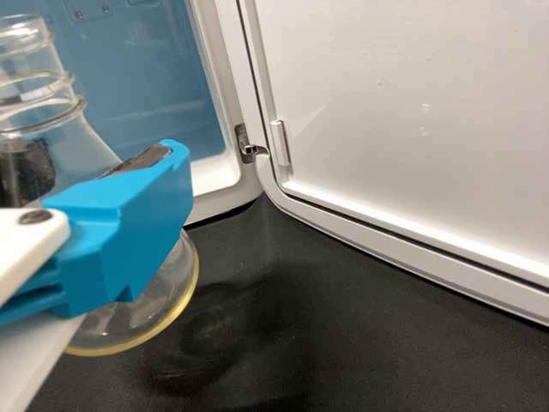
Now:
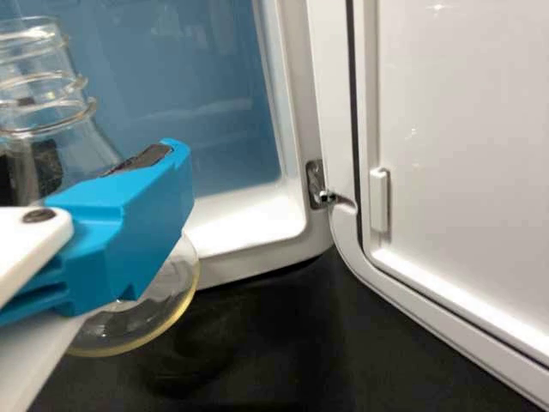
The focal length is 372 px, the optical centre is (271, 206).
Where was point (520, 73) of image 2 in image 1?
[327, 43]
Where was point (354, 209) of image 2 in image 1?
[268, 154]
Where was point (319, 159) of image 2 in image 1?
[242, 123]
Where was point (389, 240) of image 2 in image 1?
[292, 172]
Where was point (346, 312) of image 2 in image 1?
[269, 230]
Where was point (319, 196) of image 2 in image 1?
[245, 149]
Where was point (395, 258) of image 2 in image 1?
[297, 184]
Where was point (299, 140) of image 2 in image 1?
[227, 109]
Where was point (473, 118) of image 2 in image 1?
[314, 75]
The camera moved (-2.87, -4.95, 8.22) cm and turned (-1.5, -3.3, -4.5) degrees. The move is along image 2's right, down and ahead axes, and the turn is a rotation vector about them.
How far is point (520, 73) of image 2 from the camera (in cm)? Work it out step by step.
Match in image 1: (327, 43)
Lens distortion: small
Corrected for the turn = (327, 43) rotated by (1.5, 3.3, 4.5) degrees = (363, 35)
Shift in x = 363 − 520 = -157 px
Pixels from centre = 363 − 271 = 92 px
Depth = (focal length × move right − pixels from centre × move ahead) ÷ shift = (372 × (-2.87) − 92 × 8.22) ÷ (-157) = (-1067.64 − 756.24) ÷ (-157) = -1823.88 ÷ (-157) = 11.6 cm
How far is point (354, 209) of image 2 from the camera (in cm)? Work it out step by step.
Match in image 1: (268, 154)
Lens distortion: small
Corrected for the turn = (268, 154) rotated by (1.5, 3.3, 4.5) degrees = (294, 145)
Shift in y = 145 − 209 = -64 px
Pixels from centre = 145 − 206 = -61 px
Depth = (focal length × move down − pixels from centre × move ahead) ÷ shift = (372 × (-4.95) − (-61) × 8.22) ÷ (-64) = (-1841.4 − (-501.42)) ÷ (-64) = -1339.98 ÷ (-64) = 20.9 cm
